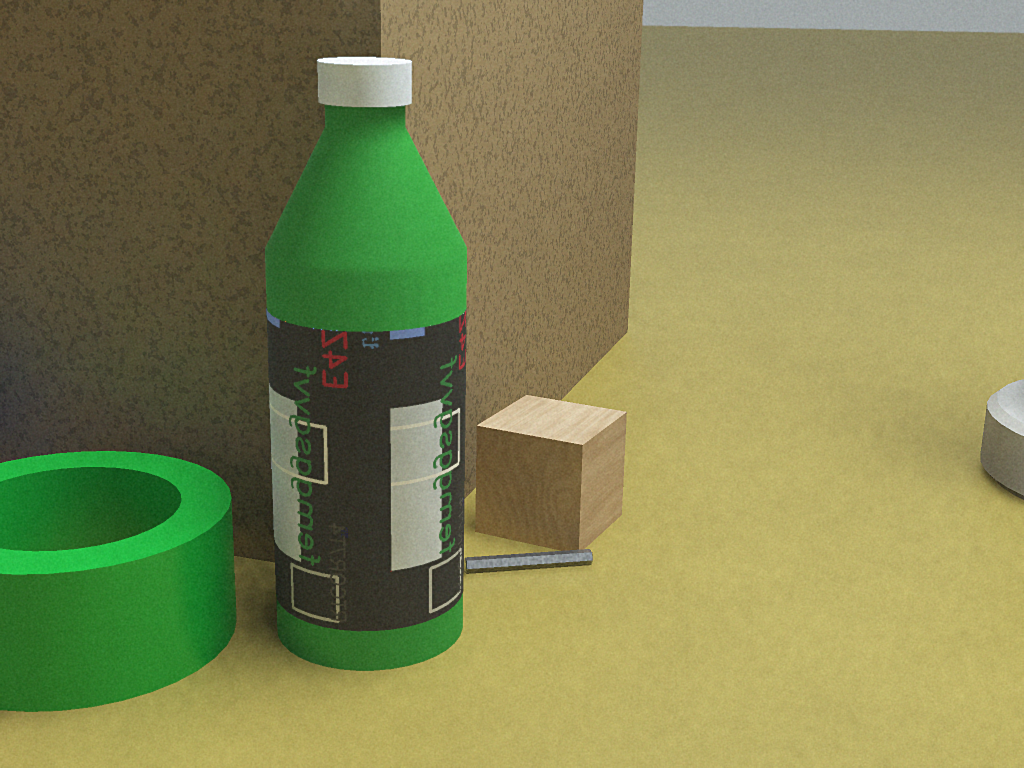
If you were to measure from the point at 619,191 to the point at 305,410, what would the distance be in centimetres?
42.9

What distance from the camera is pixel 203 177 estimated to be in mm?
511

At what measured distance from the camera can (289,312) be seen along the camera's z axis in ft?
1.440

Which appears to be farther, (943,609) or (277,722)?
(943,609)

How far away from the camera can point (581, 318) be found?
2.559ft

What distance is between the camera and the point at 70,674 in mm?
436

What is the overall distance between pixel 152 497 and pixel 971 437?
1.388 ft

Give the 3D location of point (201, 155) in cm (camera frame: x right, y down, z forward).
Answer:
(-11.5, -8.5, 50.9)

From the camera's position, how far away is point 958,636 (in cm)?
50.1

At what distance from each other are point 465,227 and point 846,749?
0.265 m

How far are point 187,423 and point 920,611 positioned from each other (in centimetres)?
29.2

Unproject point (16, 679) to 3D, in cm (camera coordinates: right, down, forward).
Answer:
(-15.7, 9.3, 43.5)

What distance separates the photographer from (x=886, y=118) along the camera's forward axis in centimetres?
216.8

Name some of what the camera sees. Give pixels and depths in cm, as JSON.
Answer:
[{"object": "bottle", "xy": [367, 387], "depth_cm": 43.8}, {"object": "block", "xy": [550, 472], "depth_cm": 55.8}]

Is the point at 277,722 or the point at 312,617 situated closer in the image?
the point at 277,722

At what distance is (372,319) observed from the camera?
0.431 m

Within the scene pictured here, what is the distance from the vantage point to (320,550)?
457mm

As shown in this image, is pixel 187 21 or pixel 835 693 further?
pixel 187 21
